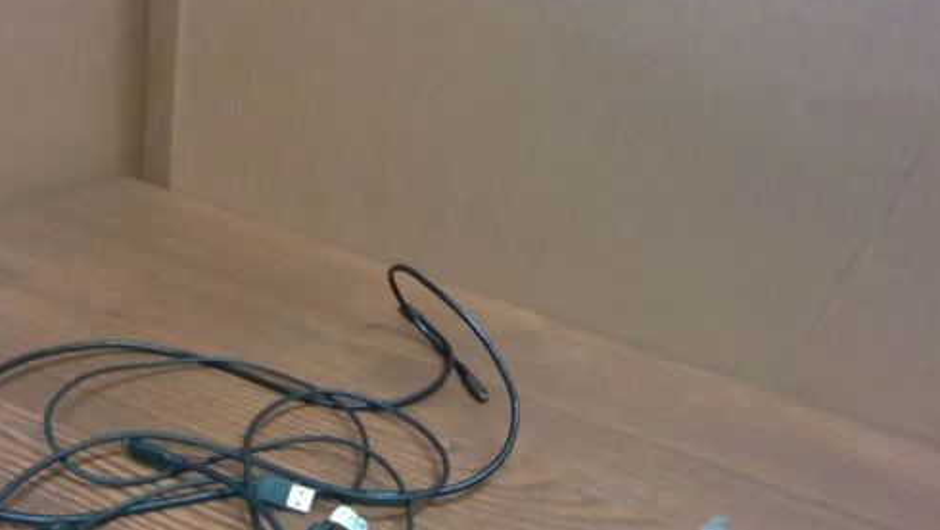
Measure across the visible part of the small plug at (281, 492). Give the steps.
True size ≈ 3.0 cm
Endpoints: (258, 483), (310, 504)
Size in pixels = √((310 − 258)² + (504 − 483)²) = 56 px
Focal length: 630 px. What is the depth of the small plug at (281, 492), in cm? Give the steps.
Depth = focal length × true size ÷ size in pixels = 630 × 3.0 ÷ 56 = 33.8 cm
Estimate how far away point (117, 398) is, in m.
0.383
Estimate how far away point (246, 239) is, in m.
0.643
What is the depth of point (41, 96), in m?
0.604
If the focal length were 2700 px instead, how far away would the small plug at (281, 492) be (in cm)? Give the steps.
Depth = focal length × true size ÷ size in pixels = 2700 × 3.0 ÷ 56 = 144.6 cm
